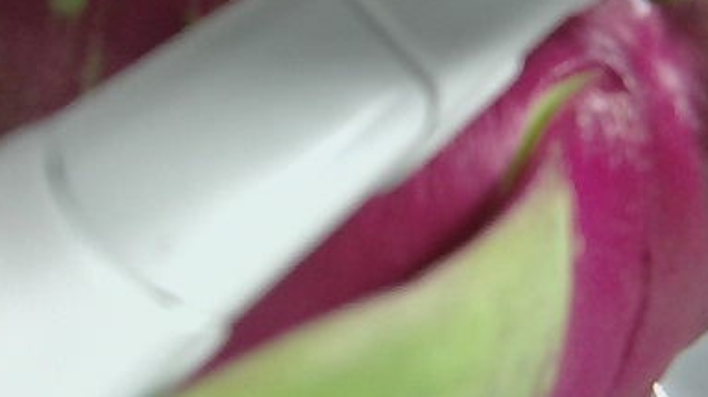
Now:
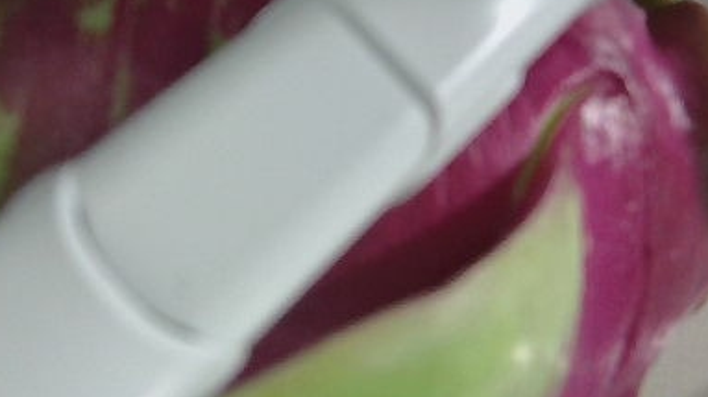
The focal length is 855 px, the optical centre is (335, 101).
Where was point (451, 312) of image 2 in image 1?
moved
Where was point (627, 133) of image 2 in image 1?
moved
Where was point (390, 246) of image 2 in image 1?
moved
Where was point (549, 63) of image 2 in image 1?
moved
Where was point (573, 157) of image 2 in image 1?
moved
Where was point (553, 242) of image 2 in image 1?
moved
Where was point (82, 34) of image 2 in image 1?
moved
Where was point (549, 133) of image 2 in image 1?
moved
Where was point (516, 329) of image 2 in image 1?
moved
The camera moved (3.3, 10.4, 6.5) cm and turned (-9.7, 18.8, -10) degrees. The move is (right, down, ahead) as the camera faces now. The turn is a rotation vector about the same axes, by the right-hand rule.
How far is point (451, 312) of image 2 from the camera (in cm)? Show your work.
Match in image 1: it moved, so can't triangulate
Estimated depth ~ 7.6 cm
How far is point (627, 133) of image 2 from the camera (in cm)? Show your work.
Match in image 1: it moved, so can't triangulate
Estimated depth ~ 8.4 cm
